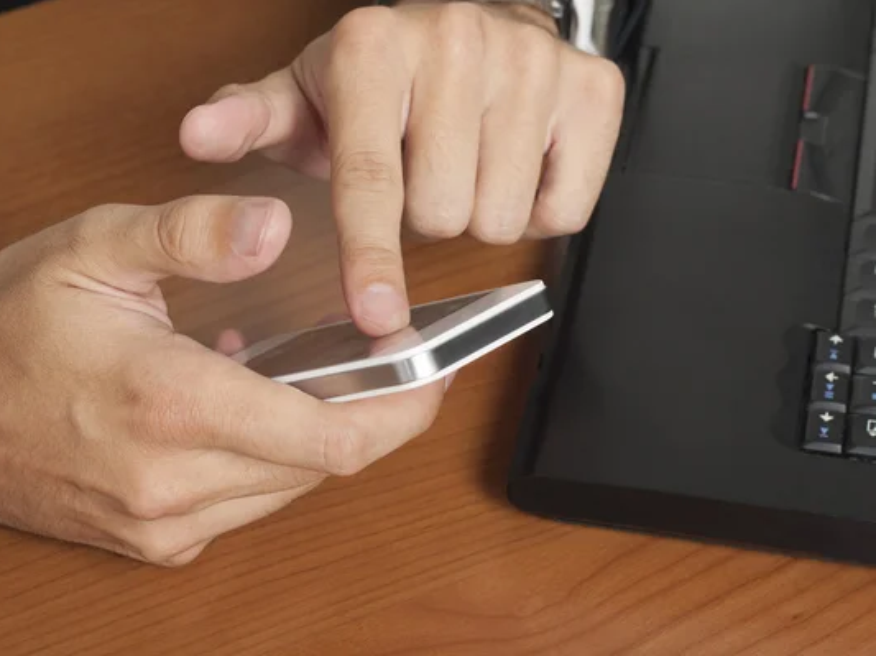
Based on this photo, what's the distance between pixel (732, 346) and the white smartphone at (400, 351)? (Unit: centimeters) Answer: Around 15.1 cm.
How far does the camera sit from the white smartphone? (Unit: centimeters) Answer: 55.7 cm or so.
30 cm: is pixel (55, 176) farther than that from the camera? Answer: Yes
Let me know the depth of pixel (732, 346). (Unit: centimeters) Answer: Pixel (732, 346) sits about 65.4 cm away.
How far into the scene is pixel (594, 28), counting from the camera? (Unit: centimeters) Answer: Close to 82.7 cm.
